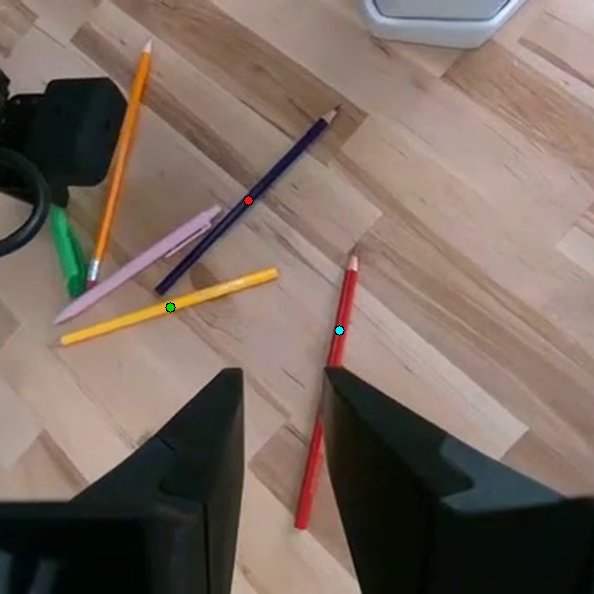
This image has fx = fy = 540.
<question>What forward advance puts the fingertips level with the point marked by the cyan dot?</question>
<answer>It's 8.1 inches.</answer>
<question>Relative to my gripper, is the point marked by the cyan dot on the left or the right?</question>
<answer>For the point marked by the cyan dot, it's right.</answer>
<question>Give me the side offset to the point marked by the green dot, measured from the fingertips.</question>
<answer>Maybe 2.2 inches left.</answer>
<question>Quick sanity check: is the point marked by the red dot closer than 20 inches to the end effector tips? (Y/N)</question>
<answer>Y</answer>
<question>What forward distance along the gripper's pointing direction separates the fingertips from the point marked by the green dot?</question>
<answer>9.5 inches from the fingertips.</answer>
